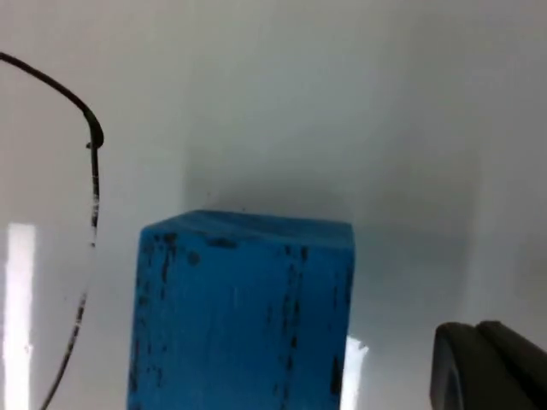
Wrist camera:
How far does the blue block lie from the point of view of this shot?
4.7 inches.
